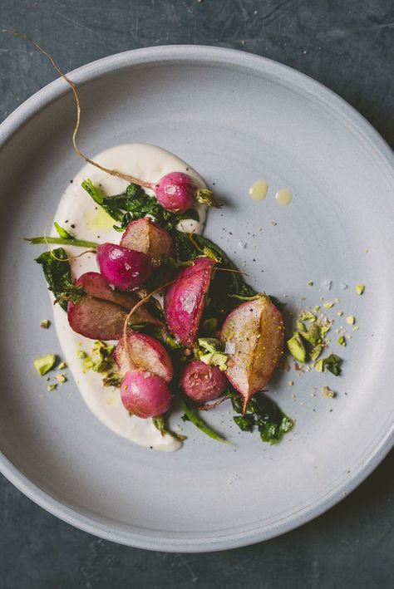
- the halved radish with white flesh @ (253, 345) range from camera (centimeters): 39.3
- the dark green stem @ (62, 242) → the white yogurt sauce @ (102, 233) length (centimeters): 1.9
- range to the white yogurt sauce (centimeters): 41.0
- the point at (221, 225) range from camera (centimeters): 40.8
